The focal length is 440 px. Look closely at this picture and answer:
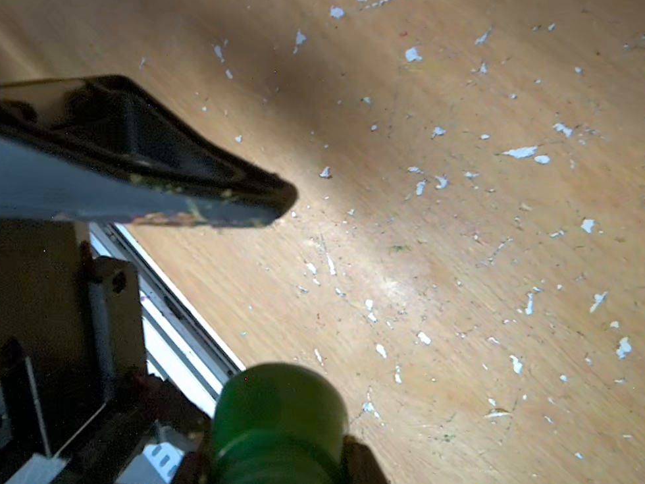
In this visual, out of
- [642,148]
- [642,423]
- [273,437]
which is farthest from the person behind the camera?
[642,423]

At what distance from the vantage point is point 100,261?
15.0 cm

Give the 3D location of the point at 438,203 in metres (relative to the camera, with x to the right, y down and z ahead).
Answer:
(0.062, -0.020, 0.257)

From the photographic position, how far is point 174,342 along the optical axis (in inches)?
14.00

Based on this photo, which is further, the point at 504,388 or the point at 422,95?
the point at 504,388

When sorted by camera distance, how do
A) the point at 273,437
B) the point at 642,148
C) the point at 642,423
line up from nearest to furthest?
the point at 273,437 → the point at 642,148 → the point at 642,423

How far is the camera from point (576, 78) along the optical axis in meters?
0.222

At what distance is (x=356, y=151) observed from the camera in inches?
10.44

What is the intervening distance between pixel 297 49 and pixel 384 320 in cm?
16.3

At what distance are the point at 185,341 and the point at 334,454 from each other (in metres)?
0.299

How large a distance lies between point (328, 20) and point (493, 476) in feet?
0.884

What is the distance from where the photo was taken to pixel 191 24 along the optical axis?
0.919 feet

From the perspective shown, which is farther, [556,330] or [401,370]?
[401,370]

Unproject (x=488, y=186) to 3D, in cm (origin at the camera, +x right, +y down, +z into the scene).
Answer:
(8.5, -2.8, 24.6)

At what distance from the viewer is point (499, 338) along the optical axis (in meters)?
0.265

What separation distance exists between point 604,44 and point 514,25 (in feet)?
0.125

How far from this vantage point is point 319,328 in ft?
1.002

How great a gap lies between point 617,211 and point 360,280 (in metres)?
0.132

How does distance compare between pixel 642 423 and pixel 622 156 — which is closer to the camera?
pixel 622 156

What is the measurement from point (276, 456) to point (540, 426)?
0.789 ft

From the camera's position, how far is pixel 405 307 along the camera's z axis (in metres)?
0.280

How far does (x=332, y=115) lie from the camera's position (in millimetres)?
264

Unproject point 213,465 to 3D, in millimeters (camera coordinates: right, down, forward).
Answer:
(-20, 38, 80)
